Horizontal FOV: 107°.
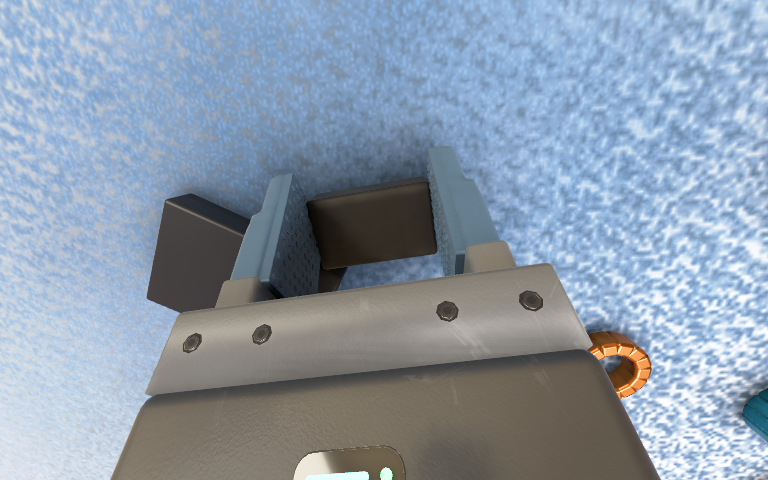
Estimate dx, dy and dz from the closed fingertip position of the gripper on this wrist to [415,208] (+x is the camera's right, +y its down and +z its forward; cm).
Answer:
(2.1, 0.7, -0.7)

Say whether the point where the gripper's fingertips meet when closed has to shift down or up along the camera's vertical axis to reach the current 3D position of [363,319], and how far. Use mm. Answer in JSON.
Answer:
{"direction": "down", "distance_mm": 39}

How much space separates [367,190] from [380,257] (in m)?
0.03

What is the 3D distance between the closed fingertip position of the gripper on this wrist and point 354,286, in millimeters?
56

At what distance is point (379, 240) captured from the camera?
0.13m

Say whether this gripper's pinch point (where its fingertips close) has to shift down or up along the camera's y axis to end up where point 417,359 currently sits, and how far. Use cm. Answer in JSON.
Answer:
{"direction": "down", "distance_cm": 4.5}

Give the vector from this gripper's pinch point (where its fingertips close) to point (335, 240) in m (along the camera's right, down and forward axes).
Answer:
(-0.015, 0.021, 0.000)

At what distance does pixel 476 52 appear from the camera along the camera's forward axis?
0.387ft

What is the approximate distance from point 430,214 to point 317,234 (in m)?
0.05

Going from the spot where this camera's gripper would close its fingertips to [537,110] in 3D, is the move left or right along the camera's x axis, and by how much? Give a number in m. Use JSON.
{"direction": "right", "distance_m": 0.074}

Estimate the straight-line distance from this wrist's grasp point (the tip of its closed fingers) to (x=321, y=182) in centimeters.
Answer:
2.7

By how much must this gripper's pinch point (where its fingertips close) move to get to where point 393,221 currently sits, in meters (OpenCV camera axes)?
(0.011, 0.013, -0.005)

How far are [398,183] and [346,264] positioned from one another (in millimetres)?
44

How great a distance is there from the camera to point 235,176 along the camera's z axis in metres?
0.14

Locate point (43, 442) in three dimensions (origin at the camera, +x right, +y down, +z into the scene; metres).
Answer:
(-0.268, 0.159, 0.224)

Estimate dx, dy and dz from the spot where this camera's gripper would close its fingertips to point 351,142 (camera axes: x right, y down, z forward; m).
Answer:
(-0.008, -0.025, 0.004)

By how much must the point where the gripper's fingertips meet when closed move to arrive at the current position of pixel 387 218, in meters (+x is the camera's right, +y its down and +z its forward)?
(0.009, 0.011, -0.005)

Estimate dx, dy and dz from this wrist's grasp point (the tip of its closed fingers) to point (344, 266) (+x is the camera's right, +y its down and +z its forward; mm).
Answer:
(-12, 33, 5)

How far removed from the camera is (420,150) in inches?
5.21

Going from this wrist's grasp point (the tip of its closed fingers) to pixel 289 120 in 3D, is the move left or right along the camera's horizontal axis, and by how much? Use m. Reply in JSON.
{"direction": "left", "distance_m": 0.037}
